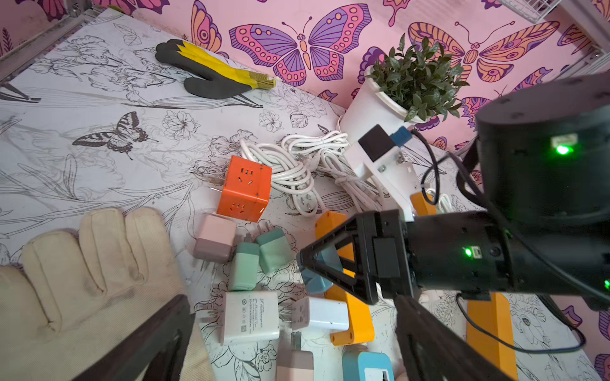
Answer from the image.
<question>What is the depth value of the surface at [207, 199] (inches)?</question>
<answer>Somewhere near 11.9 inches.</answer>
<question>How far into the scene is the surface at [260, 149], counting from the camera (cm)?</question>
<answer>About 38.2 centimeters.</answer>
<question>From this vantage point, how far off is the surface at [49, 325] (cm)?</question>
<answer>It's 16.9 centimeters away.</answer>
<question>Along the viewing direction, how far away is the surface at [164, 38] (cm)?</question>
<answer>It's about 45.4 centimeters away.</answer>
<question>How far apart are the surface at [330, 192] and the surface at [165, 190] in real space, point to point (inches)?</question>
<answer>I'd say 10.7 inches.</answer>
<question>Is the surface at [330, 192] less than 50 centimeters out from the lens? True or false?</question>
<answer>true</answer>
